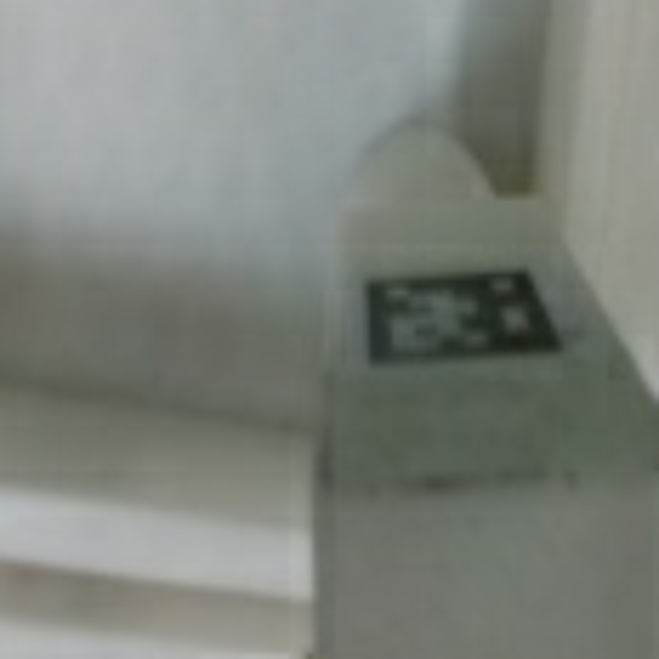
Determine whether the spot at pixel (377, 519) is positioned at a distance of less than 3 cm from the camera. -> No
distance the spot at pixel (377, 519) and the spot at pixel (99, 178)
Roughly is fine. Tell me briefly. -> Around 11 cm.
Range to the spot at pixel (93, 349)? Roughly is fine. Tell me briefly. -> Around 17 cm.
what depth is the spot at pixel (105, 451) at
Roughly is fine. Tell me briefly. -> Depth: 16 cm.
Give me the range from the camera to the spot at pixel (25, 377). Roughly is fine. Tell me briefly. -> It's 17 cm away.
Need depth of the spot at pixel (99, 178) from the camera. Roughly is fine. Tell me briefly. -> It's 16 cm away.
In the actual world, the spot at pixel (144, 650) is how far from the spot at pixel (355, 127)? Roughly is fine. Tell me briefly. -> Somewhere around 6 cm.
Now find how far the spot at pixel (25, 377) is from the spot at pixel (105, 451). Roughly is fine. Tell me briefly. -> The distance is about 2 cm.
